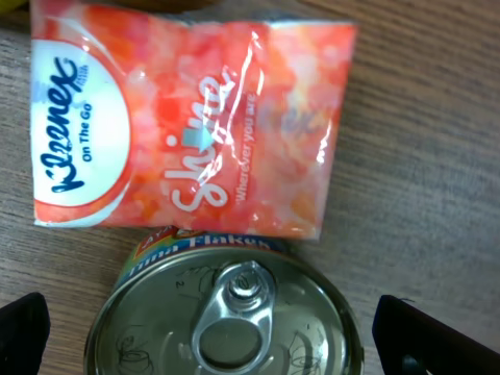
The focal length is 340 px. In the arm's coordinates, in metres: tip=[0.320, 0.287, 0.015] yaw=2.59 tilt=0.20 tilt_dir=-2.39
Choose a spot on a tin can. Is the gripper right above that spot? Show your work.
Tin can: pixel (230, 317)
Where the gripper would land: (210, 310)
Error right in the picture: about 0.005 m
Error up in the picture: about 0.003 m
Picture right, in the arm's axes = (cos(yaw), sin(yaw)) = (cos(2.59), sin(2.59)) = (-0.852, 0.524)
Picture up, in the arm's axes = (-sin(yaw), cos(yaw)) = (-0.524, -0.852)
Move = error right * picture right + error up * picture up = 0.005 * (-0.852, 0.524) + 0.003 * (-0.524, -0.852) = (-0.006, 0.000) m
New position = tip + move = (0.320, 0.287) + (-0.006, 0.000) = (0.314, 0.287) m
Distance to move = sqrt((-0.006)^2 + 0.000^2) = 0.006 m
Lined up (within 0.02 m)? 0.006 < 0.02, so yes
